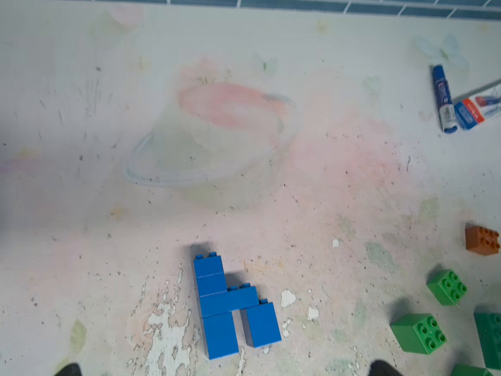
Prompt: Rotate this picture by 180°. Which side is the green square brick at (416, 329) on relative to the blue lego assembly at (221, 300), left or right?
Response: left

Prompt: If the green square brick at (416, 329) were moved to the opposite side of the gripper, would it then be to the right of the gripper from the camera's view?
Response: no

